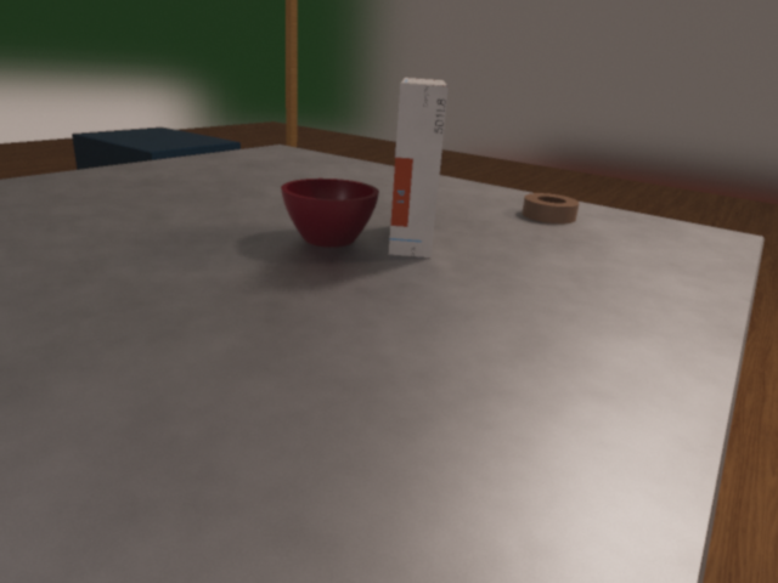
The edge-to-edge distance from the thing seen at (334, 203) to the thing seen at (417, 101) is 1.3 cm.
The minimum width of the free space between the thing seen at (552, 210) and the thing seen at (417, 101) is 13.0 cm.
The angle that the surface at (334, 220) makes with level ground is 69°.
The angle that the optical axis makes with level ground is 23°.
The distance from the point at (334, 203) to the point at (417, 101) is 10.1 cm.
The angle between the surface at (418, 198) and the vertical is 0°.
